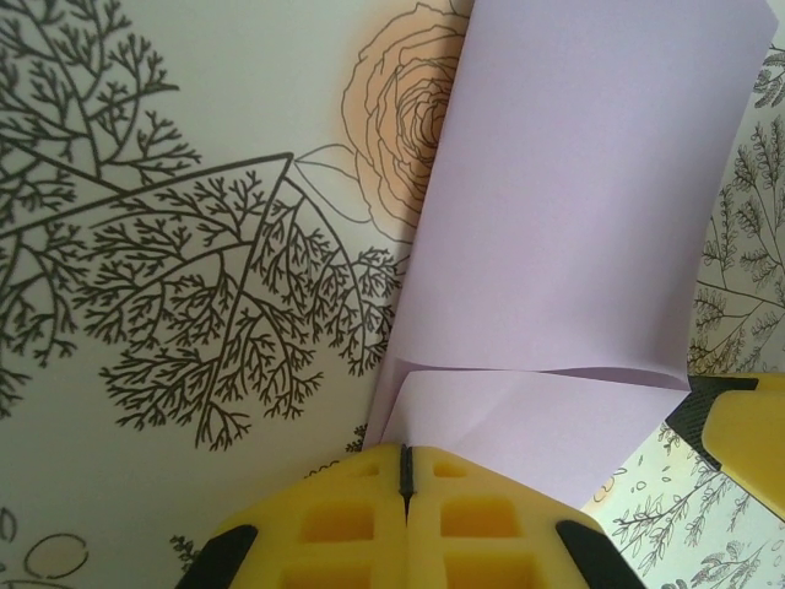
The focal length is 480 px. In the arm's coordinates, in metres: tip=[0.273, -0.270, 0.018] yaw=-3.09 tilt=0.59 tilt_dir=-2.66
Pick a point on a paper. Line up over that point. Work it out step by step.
Paper: pixel (586, 144)
Spot straight below the gripper: (397, 462)
Error right in the image ≈ 0.046 m
Error up in the image ≈ 0.062 m
Image right, in the arm's axes = (cos(yaw), sin(yaw)) = (cos(-3.09), sin(-3.09)) = (-0.999, -0.052)
Image up, in the arm's axes = (-sin(yaw), cos(yaw)) = (0.052, -0.999)
Move = error right × image right + error up × image up = 0.046 × (-0.999, -0.052) + 0.062 × (0.052, -0.999) = (-0.043, -0.064) m
Target = tip + move = (0.273, -0.270) + (-0.043, -0.064) = (0.230, -0.334) m
Length of the move = √((-0.043)² + (-0.064)²) = 0.077 m
Already lined up (within 0.02 m)? 0.077 ≥ 0.02, so no
